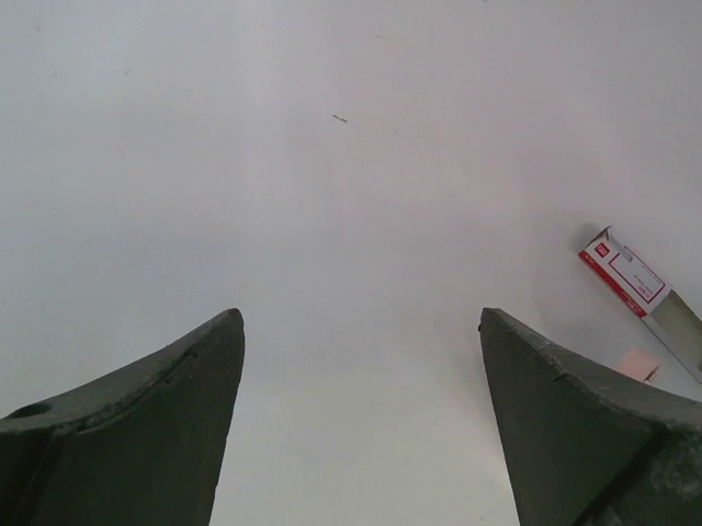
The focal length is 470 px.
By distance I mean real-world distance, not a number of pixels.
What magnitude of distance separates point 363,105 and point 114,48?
0.193 meters

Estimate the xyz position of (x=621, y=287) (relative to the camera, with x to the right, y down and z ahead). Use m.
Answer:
(0.207, 0.019, 0.352)

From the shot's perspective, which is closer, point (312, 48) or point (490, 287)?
point (490, 287)

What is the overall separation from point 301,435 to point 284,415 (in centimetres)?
1.4

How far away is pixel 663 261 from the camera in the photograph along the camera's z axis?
0.390 meters

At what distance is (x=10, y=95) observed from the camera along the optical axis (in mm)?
322

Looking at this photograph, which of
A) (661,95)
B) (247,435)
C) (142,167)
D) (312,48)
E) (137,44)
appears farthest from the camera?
(661,95)

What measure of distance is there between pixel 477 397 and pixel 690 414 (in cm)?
24.5

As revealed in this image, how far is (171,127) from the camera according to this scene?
13.39 inches

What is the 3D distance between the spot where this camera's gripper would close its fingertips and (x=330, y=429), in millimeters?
145

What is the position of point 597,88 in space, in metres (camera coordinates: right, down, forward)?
(0.255, -0.181, 0.478)

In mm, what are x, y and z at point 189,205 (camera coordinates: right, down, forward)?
(-106, -38, 315)

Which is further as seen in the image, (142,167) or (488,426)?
(142,167)

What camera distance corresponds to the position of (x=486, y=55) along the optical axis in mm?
461

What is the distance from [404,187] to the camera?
0.362 metres

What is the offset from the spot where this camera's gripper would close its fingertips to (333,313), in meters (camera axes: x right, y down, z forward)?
(-0.014, 0.014, 0.155)

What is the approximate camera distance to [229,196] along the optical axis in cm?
32.5

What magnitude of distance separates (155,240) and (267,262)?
70mm

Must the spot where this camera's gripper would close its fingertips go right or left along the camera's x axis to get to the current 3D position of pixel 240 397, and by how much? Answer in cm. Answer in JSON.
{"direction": "left", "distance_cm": 6.6}

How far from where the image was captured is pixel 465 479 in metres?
0.275

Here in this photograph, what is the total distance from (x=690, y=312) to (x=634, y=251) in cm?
6.3

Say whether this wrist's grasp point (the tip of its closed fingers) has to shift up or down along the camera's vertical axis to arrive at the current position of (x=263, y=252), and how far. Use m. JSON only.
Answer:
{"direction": "up", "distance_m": 0.025}

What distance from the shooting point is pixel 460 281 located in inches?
13.21

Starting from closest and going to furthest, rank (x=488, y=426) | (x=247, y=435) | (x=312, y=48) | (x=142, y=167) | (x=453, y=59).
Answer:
(x=247, y=435)
(x=488, y=426)
(x=142, y=167)
(x=312, y=48)
(x=453, y=59)

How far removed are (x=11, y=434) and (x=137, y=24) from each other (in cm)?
40.5

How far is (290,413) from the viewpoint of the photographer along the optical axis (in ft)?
0.886
